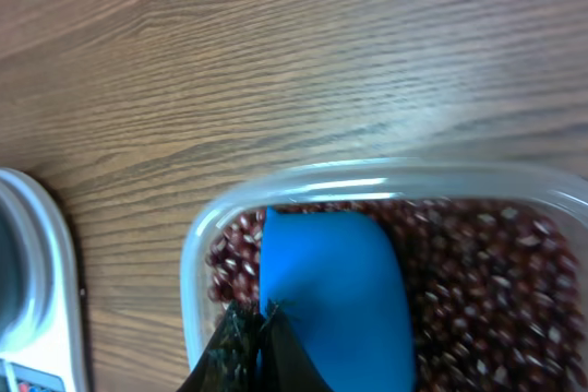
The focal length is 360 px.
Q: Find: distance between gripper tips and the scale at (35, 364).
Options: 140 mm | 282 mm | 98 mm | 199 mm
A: 282 mm
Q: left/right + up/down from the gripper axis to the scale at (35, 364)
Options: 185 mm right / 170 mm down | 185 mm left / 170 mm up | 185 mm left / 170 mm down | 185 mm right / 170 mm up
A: 185 mm left / 170 mm down
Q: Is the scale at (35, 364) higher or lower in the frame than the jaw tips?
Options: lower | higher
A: lower
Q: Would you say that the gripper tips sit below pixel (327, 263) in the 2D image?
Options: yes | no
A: yes
